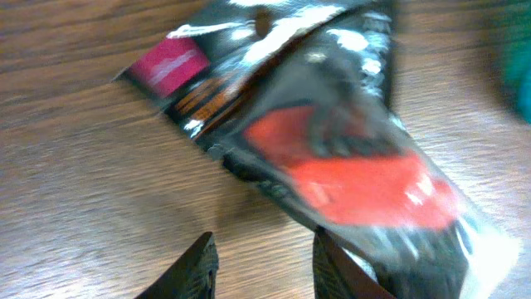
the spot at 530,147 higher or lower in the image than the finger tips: Higher.
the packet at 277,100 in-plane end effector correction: Right 0.4 centimetres; up 4.9 centimetres.
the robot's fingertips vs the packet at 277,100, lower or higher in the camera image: Lower.
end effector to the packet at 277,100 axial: 1.3 centimetres.
